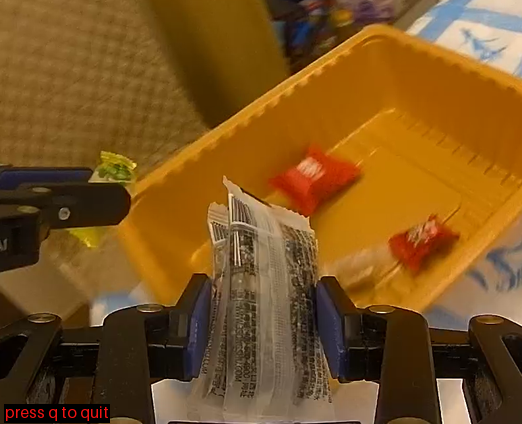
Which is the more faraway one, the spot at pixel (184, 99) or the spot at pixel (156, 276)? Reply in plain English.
Out of the spot at pixel (184, 99) and the spot at pixel (156, 276), the one further from the camera is the spot at pixel (184, 99).
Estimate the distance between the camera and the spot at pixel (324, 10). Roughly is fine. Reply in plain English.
Measured from the camera, the spot at pixel (324, 10) is 42 inches away.
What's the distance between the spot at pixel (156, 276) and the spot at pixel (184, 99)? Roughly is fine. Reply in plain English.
A straight line from the spot at pixel (156, 276) to the spot at pixel (184, 99) would be 31 inches long.
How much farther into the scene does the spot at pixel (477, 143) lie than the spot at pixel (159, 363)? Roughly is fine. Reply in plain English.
The depth gap between the spot at pixel (159, 363) and the farther spot at pixel (477, 143) is 10 inches.
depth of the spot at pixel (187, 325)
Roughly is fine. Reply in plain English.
Measured from the camera, the spot at pixel (187, 325) is 4 inches away.
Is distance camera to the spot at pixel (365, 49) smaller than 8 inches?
no
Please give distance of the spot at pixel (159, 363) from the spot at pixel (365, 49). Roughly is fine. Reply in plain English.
The actual distance between the spot at pixel (159, 363) and the spot at pixel (365, 49) is close to 14 inches.
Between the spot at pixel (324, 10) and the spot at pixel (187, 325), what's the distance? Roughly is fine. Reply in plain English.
The spot at pixel (187, 325) lies at a distance from the spot at pixel (324, 10) of about 43 inches.
